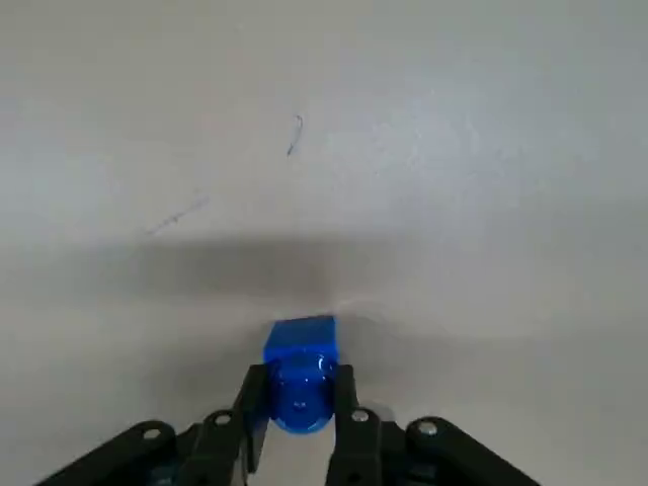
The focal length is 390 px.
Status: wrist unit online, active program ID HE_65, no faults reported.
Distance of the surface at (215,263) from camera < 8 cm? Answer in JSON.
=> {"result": false}
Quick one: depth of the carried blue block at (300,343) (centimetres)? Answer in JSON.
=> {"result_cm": 16.0}
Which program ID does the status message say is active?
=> HE_65
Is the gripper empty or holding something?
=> Holding something
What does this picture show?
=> A black robotic gripper pinching a glossy blue object over a pale, mostly bare surface.
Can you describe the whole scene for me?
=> A black two-fingered gripper reaches in from the bottom of the view with a shiny blue object between its fingertips. Behind it is a plain, pale grey surface with soft shadows and a couple of faint bluish marks. Nothing else is around.
